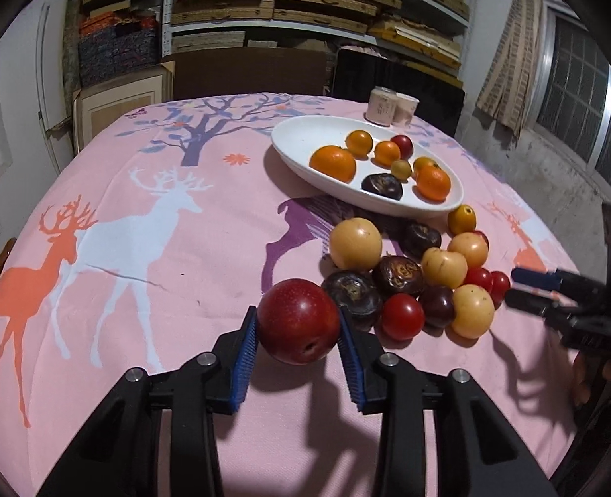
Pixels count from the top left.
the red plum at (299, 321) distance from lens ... 3.6 inches
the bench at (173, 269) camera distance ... 6.3 inches
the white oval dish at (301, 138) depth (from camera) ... 12.9 inches
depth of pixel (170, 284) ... 5.9 inches
